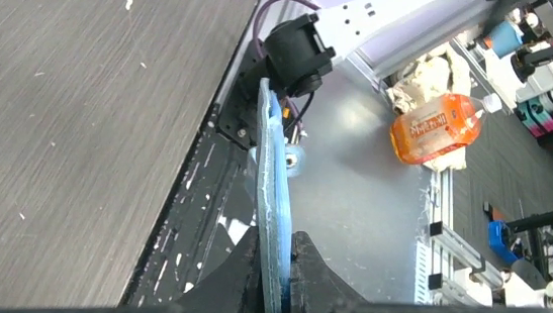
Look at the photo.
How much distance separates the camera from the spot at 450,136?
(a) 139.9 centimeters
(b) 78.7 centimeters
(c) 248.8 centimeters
(b) 78.7 centimeters
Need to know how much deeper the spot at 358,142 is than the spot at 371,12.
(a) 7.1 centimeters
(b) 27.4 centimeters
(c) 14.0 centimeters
(b) 27.4 centimeters
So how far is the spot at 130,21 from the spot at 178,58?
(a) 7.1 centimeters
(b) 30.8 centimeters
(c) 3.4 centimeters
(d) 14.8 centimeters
(a) 7.1 centimeters
